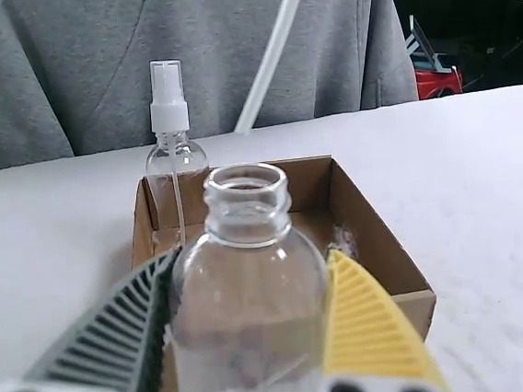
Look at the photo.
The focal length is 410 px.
**After spinning the image a half circle, would the white cap located at (169, 118) lie left or right of centre?**
Right.

**Treating the picture as a map oriented with south at the top, which is further south: the white cap located at (169, 118) or the bottle located at (248, 293)?**
The white cap.

**Slicing the image top to bottom at a point between the bottle located at (248, 293) and the white cap located at (169, 118), would the bottle located at (248, 293) be in the right or left half?**
Right.

**If the arm drove the camera straight at either of the bottle located at (248, 293) or the white cap located at (169, 118) at the same speed, which would leave more time to stop before impact?**
The white cap.

